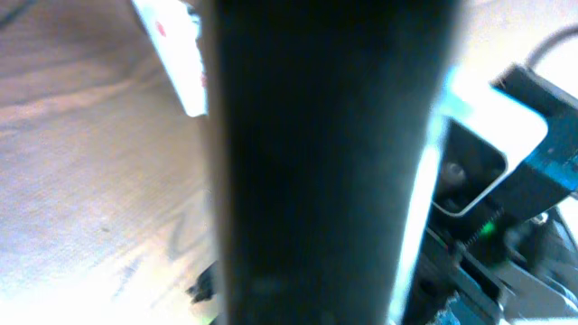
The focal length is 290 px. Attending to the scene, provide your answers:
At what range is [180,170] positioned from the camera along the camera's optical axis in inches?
16.68

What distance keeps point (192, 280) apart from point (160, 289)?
0.183 feet

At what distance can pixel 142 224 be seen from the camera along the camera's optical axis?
36.3 centimetres

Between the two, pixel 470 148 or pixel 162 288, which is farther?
pixel 162 288

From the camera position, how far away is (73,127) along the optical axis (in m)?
0.31

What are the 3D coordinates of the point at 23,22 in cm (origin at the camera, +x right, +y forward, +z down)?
(-25.6, 27.9, -13.5)

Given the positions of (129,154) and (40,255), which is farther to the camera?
(129,154)

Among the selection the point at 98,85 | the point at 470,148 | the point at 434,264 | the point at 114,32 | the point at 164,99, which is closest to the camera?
the point at 470,148

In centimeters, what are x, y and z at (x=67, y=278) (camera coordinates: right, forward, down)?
(-22.1, 28.7, 11.4)

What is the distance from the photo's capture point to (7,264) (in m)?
0.25

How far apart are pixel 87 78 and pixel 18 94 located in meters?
0.07

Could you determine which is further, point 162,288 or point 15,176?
point 162,288

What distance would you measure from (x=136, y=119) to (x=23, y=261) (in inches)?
7.34

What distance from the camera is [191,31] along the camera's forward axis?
1.303ft

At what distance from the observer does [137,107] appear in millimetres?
374

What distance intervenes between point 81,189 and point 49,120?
0.245 feet

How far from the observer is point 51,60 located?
295mm

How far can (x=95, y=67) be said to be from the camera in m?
0.33

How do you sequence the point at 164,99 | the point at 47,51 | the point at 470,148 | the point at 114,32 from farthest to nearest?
the point at 164,99 → the point at 114,32 → the point at 47,51 → the point at 470,148

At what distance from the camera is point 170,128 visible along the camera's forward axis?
0.42m

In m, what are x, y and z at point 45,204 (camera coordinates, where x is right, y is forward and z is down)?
(-0.235, 0.278, 0.040)

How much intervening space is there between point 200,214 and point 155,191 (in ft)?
0.28

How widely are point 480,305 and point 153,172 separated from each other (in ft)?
1.23
